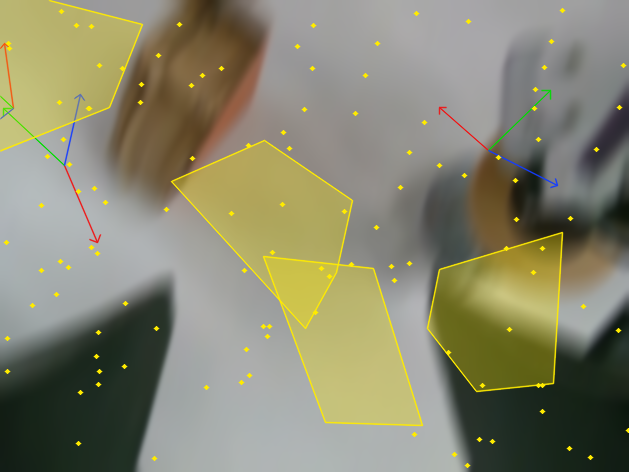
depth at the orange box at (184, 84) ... 0.271 m
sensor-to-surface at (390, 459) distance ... 0.373 m
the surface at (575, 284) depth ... 0.297 m
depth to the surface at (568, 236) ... 0.296 m
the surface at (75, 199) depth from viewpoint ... 0.357 m
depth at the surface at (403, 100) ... 0.405 m
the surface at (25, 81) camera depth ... 0.361 m
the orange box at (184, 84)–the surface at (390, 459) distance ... 0.336 m
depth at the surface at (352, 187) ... 0.391 m
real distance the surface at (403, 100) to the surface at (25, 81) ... 0.327 m
